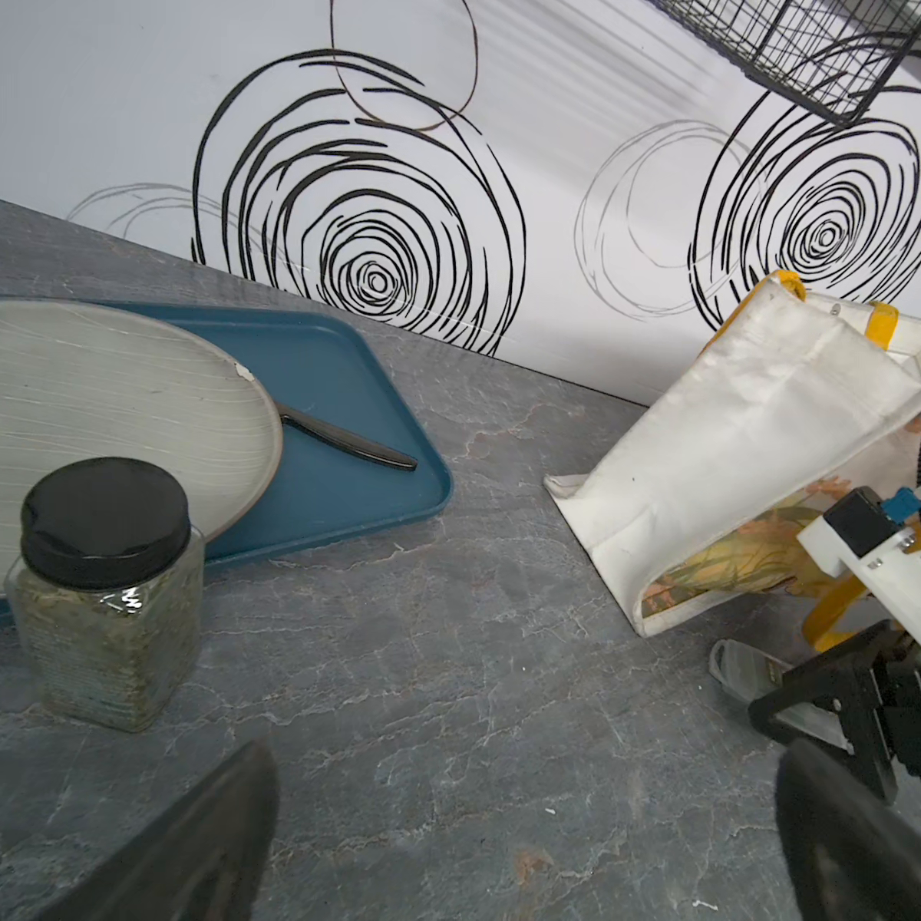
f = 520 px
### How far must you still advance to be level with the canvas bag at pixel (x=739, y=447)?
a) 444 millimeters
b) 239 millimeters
b

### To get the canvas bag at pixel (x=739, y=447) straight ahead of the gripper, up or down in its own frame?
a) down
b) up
a

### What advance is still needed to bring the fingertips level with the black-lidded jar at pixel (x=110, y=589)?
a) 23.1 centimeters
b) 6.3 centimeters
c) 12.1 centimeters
b

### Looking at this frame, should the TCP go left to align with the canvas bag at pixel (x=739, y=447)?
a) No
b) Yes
a

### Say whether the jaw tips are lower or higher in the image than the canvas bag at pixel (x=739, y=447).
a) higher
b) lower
b

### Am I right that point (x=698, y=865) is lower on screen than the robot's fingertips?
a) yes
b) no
a

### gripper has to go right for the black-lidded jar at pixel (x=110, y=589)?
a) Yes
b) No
b

